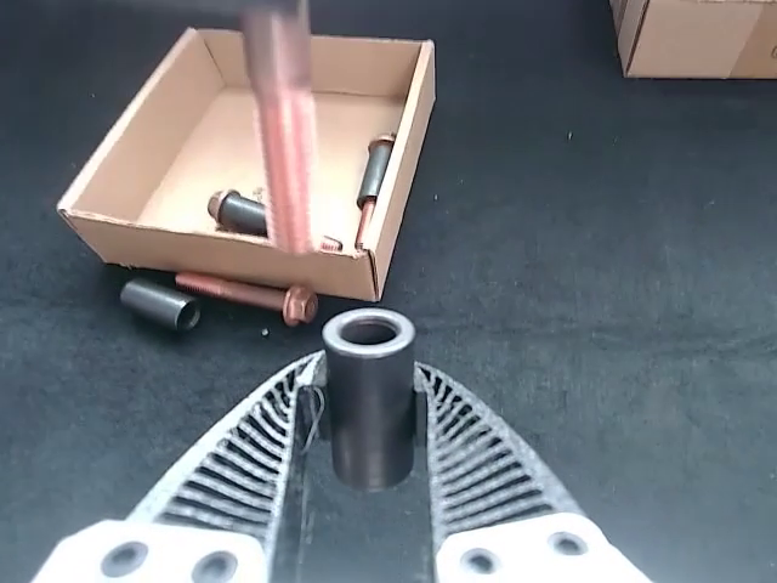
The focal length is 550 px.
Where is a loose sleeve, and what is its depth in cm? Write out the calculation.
Pixel: (160, 303)
Edge pixels: (122, 290), (198, 319)
Apparent span = √((198 - 122)² + (319 - 290)²) = 81 px
Physical span ≈ 3.8 cm
Distance from the camera = focal length · physical span / apparent span = 550 · 3.8 / 81 = 25.8 cm
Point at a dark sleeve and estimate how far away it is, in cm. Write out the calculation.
Pixel: (367, 396)
Edge pixels: (369, 307), (369, 490)
Apparent span = 490 - 307 = 183 px
Physical span ≈ 4.2 cm
Distance from the camera = focal length · physical span / apparent span = 550 · 4.2 / 183 = 12.6 cm
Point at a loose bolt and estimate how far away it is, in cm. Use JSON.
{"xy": [243, 293], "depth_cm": 26.6}
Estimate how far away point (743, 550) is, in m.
0.196
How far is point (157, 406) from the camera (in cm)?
24.7
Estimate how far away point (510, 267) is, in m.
0.273
